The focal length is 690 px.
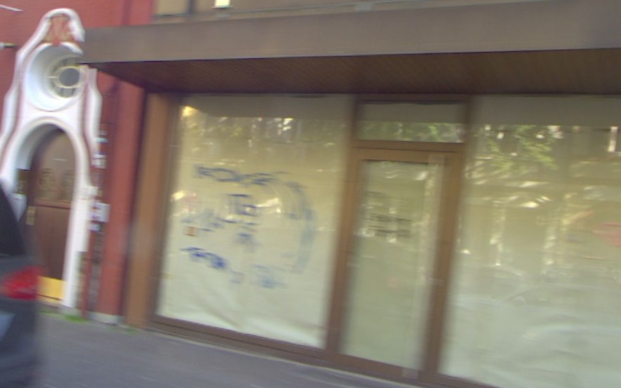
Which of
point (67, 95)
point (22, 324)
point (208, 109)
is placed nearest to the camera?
point (22, 324)

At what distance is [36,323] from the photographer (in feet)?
13.1

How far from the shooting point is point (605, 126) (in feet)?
21.0

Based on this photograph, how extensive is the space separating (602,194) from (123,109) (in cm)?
533

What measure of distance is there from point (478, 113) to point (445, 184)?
0.70 meters

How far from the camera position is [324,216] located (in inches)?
289

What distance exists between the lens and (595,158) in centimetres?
642

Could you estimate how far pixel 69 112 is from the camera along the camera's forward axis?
8.78 meters

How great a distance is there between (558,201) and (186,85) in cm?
402

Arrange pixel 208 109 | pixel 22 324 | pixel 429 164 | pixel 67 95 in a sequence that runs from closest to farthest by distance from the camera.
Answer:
1. pixel 22 324
2. pixel 429 164
3. pixel 208 109
4. pixel 67 95

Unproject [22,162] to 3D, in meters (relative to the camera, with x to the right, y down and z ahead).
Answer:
(-4.01, -0.44, 9.29)

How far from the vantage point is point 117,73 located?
7534mm

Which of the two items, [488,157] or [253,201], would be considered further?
[253,201]

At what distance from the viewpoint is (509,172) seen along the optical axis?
6.67 metres

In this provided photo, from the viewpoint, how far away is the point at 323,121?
295 inches

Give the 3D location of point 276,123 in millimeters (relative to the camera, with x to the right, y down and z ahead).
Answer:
(-396, -745, 7724)

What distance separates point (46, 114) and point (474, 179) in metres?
5.55

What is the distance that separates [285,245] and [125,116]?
2.63 m

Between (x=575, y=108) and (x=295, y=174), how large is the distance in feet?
8.93

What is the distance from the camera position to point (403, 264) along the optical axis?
7.00m

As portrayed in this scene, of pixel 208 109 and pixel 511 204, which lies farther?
pixel 208 109

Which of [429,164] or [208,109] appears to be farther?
[208,109]

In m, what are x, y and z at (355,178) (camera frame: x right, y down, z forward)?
(0.44, -0.15, 7.23)
